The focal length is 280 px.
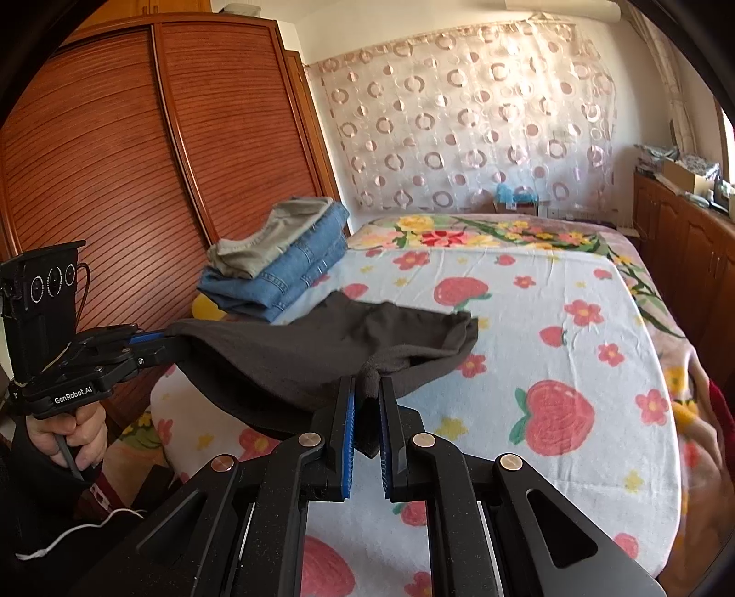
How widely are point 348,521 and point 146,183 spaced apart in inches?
39.47

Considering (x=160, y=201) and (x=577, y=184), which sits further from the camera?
(x=577, y=184)

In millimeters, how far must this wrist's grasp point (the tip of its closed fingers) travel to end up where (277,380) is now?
56

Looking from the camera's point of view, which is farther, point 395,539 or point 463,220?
point 463,220

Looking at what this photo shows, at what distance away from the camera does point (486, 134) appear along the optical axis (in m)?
1.672

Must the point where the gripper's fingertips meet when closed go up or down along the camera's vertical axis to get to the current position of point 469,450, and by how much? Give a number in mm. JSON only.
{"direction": "down", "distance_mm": 73}

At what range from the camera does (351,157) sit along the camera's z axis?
2.240 m

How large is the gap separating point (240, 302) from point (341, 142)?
88.13 inches

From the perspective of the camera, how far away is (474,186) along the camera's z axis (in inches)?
77.25

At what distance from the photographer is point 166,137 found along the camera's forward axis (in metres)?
0.672

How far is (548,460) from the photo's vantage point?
0.585ft

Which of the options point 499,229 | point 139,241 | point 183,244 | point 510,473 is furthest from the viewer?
point 499,229

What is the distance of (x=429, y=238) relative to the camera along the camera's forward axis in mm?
1354

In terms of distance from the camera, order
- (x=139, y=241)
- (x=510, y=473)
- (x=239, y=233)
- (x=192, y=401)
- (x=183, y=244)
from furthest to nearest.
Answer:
1. (x=239, y=233)
2. (x=183, y=244)
3. (x=139, y=241)
4. (x=192, y=401)
5. (x=510, y=473)

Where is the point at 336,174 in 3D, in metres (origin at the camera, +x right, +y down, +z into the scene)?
(-0.258, -1.271, 2.401)

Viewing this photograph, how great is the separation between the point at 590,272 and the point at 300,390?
44.1 centimetres

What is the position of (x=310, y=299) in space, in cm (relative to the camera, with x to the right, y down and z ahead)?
(-9.1, -2.8, 48.0)

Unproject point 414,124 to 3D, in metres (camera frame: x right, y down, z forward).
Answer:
(0.368, -1.445, 1.847)

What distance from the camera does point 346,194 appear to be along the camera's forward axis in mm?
2501

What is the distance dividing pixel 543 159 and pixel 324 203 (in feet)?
6.322

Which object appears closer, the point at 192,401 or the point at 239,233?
the point at 192,401

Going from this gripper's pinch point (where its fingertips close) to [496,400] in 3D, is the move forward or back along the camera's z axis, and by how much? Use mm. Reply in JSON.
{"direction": "forward", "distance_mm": 113}

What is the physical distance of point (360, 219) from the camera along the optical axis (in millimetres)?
2610

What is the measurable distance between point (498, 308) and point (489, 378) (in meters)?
0.115

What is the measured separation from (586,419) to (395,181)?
2.362 meters

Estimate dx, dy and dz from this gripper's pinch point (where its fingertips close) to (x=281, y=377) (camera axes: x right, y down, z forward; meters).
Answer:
(-0.048, -0.002, 0.028)

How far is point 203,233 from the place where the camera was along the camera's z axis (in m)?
0.890
